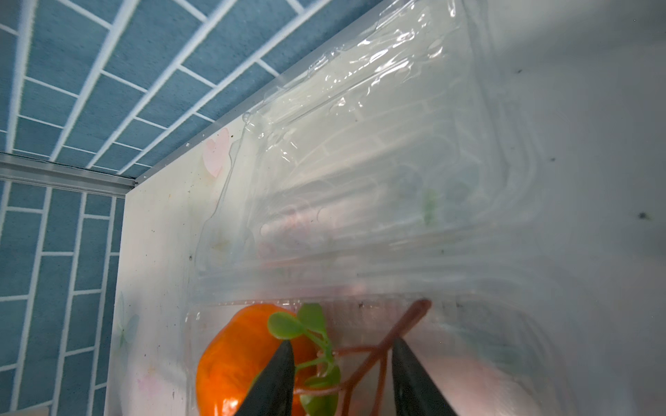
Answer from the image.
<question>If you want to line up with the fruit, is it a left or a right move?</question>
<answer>Left</answer>
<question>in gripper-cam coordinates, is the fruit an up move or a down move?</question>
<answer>Down</answer>
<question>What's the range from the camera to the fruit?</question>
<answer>12 cm</answer>
